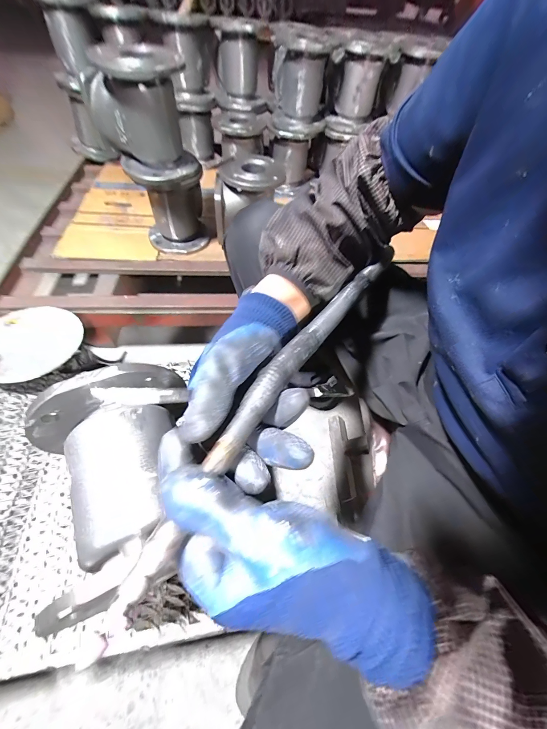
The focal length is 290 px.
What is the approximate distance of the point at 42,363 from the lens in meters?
0.477

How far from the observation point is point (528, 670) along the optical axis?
13.7 cm

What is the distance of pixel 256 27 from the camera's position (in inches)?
33.77

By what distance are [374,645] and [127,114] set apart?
2.925 ft

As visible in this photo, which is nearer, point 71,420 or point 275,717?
point 275,717

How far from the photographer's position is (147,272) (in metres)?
0.830

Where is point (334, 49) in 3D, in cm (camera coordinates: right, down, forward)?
(17.6, -90.5, 83.2)

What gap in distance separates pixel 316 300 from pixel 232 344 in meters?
0.128

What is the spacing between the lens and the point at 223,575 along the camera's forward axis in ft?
0.482

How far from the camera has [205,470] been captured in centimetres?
17.6

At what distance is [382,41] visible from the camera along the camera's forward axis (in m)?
0.807

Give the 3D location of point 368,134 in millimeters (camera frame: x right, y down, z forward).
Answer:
(88, -213, 267)

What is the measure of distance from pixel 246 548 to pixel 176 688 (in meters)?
0.531

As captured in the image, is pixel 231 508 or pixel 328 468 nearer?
pixel 231 508

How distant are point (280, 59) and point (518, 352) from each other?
1.271 meters

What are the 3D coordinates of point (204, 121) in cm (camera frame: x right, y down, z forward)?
(-26.6, -93.4, 111.3)

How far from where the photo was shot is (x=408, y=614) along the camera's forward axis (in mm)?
141

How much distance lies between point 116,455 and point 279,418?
179mm

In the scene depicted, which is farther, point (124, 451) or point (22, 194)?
point (22, 194)

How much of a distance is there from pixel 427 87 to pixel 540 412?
234 millimetres

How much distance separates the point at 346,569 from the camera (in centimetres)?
14.4

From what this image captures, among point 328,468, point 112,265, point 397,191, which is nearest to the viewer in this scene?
point 397,191

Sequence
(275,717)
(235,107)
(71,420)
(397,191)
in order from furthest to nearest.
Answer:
1. (235,107)
2. (71,420)
3. (397,191)
4. (275,717)
